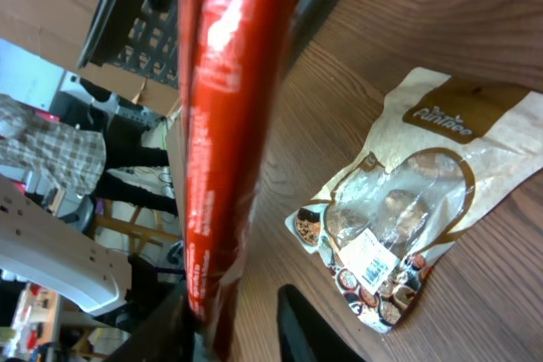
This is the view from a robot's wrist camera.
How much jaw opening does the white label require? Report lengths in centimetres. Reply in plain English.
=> A gripper closing on the white label needs an opening of about 4.3 centimeters.
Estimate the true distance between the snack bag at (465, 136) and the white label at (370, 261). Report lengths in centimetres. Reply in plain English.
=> The straight-line distance between the snack bag at (465, 136) and the white label at (370, 261) is 12.8 centimeters.
